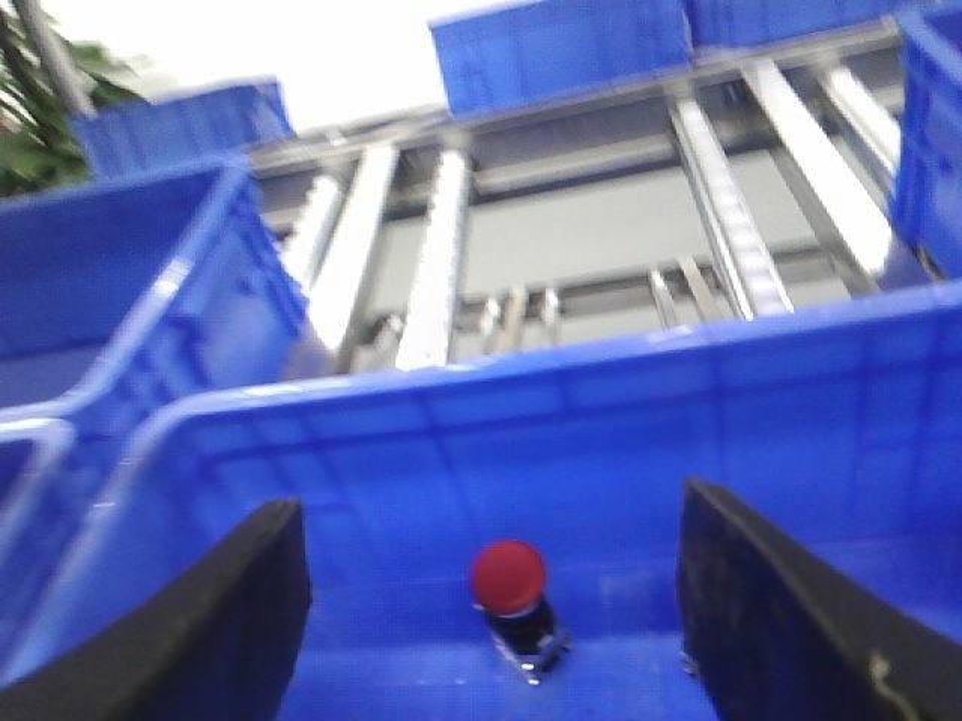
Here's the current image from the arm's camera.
My hand camera: how far up or down to the red button from my aim? A rough figure will do.
Answer: down 162 millimeters
What's the approach-axis offset to the red button from the fingertips? A rough figure will do.
Answer: around 202 millimeters
Please report the left/right offset of the red button from the gripper. A rough figure will do.
Answer: right 11 millimeters
